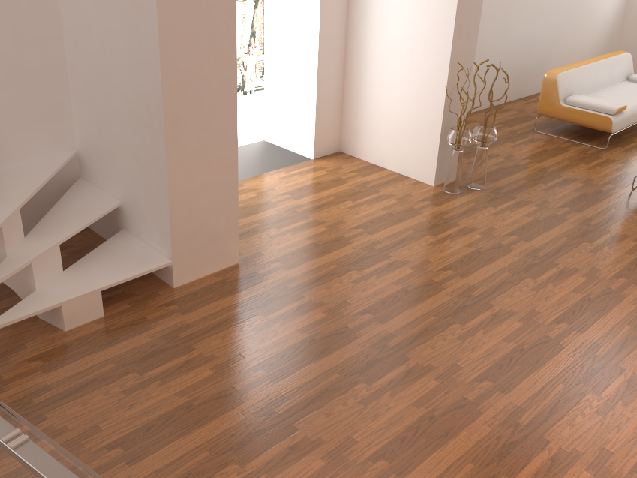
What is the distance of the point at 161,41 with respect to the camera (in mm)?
3383

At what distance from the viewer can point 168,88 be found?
351cm

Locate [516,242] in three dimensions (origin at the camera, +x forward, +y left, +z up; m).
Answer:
(4.80, -1.43, -0.02)

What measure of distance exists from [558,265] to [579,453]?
1.80m

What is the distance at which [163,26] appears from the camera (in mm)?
3363

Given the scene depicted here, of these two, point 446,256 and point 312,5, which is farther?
point 312,5

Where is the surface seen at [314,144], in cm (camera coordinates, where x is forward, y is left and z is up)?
(611, 3, 87)

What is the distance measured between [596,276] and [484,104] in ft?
13.1

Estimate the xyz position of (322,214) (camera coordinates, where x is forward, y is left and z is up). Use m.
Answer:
(5.07, -0.03, 0.18)

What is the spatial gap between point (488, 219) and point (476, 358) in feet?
6.00

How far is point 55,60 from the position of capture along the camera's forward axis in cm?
416

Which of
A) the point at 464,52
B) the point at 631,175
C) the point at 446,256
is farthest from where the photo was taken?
the point at 631,175

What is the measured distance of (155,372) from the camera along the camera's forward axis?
3.32 metres

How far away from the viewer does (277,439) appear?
2.95 meters

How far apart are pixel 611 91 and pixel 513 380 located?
5224 mm

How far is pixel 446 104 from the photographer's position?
17.7ft

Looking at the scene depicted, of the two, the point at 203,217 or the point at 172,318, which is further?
the point at 203,217

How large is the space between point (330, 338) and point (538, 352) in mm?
1125

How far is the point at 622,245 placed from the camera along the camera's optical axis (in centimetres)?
483

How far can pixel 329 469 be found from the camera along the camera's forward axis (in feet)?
9.22

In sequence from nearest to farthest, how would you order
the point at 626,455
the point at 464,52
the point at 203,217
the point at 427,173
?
the point at 626,455 < the point at 203,217 < the point at 464,52 < the point at 427,173

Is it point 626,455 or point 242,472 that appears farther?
point 626,455

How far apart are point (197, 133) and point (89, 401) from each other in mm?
1546
